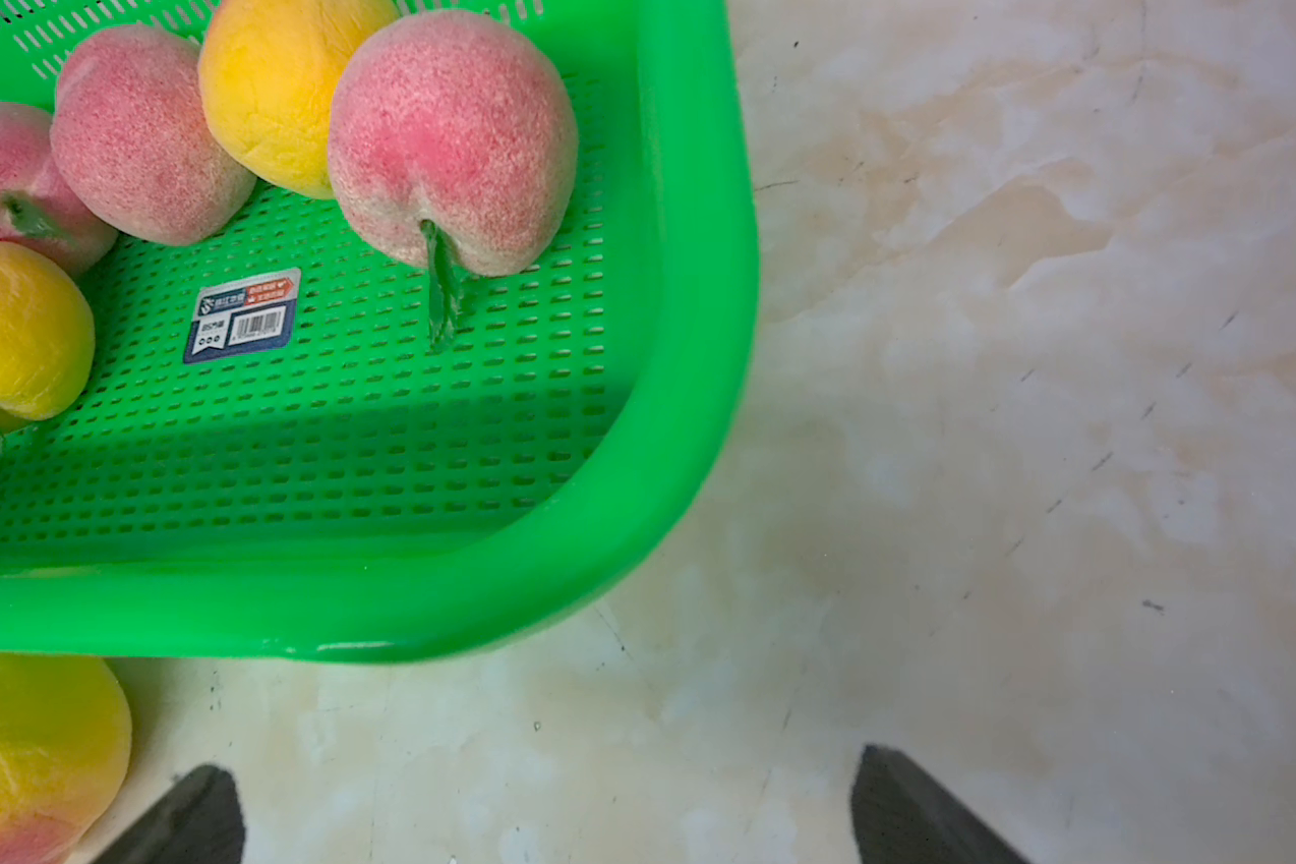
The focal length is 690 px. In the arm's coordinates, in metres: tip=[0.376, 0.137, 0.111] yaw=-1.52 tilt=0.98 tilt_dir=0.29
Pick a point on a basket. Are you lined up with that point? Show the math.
Basket: pixel (691, 135)
Spot straight below the gripper: (676, 797)
Error right in the image: about 0.029 m
Error up in the image: about 0.106 m
Image right, in the arm's axes = (cos(yaw), sin(yaw)) = (cos(-1.52), sin(-1.52)) = (0.051, -0.999)
Image up, in the arm's axes = (-sin(yaw), cos(yaw)) = (0.999, 0.051)
Move = error right * image right + error up * image up = 0.029 * (0.051, -0.999) + 0.106 * (0.999, 0.051) = (0.107, -0.024) m
New position = tip + move = (0.376, 0.137) + (0.107, -0.024) = (0.483, 0.113) m
Length of the move = sqrt(0.107^2 + (-0.024)^2) = 0.110 m
Lined up (within 0.02 m)? 0.110 >= 0.02, so no
